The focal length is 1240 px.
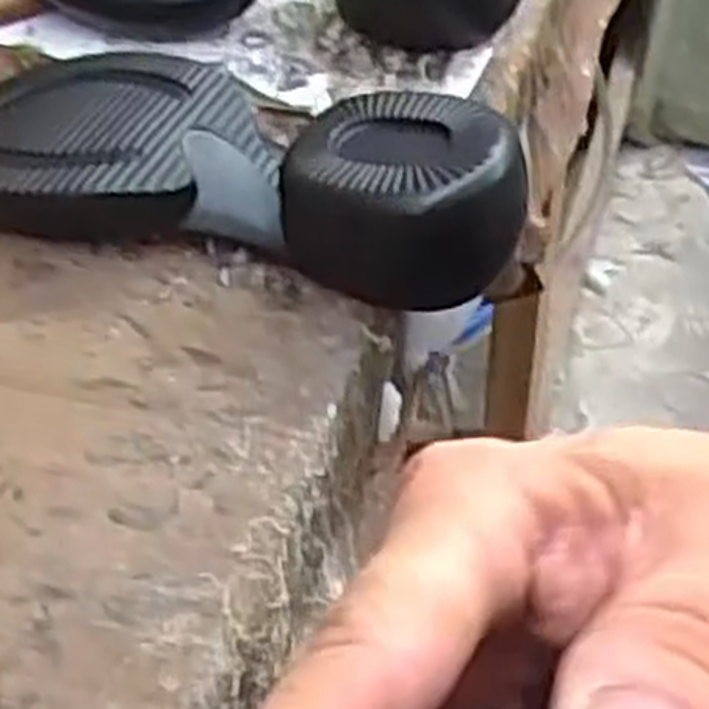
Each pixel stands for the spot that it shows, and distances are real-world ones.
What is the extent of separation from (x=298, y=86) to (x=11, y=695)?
0.313 m

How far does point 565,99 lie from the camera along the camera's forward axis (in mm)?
703

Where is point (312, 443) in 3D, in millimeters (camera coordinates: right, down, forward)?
(-15, 31, 433)

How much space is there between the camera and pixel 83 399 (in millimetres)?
447

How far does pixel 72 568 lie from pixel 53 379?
87mm

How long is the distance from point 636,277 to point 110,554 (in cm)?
116.4

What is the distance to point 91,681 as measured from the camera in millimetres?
369

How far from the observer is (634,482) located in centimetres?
18.8

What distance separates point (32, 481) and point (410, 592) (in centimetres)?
27.9

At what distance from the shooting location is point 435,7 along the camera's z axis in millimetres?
589

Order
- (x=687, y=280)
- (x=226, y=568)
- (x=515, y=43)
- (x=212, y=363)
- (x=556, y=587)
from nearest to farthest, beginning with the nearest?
(x=556, y=587)
(x=226, y=568)
(x=212, y=363)
(x=515, y=43)
(x=687, y=280)

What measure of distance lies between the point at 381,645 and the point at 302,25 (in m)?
0.484

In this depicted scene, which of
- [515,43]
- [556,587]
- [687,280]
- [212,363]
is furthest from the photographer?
[687,280]

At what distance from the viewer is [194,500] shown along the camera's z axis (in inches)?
16.29

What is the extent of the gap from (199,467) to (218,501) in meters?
0.016

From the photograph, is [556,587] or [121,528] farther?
[121,528]

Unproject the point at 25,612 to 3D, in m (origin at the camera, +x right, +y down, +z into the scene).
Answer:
(-0.101, 0.080, 0.386)

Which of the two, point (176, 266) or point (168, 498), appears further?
point (176, 266)

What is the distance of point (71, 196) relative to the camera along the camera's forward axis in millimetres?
478

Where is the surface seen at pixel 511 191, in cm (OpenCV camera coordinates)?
(5.7, -5.9, 44.5)

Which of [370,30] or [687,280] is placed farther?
[687,280]

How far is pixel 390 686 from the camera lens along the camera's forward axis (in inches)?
6.12

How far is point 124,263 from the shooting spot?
0.495 metres
